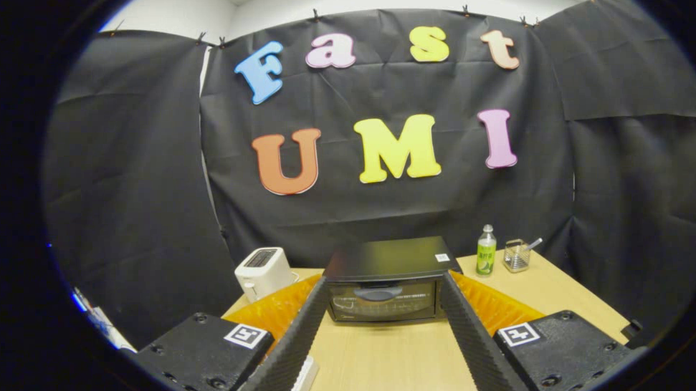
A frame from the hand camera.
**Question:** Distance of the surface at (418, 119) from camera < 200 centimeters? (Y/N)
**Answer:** Y.

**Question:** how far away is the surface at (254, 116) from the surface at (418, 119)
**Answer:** About 79.5 centimeters.

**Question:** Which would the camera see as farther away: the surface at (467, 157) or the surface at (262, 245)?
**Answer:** The surface at (262, 245).

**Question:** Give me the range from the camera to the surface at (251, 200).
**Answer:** About 106.1 centimeters.

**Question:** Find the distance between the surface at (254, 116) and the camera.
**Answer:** About 101.8 centimeters.

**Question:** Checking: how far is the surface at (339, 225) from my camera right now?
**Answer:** About 103.8 centimeters.

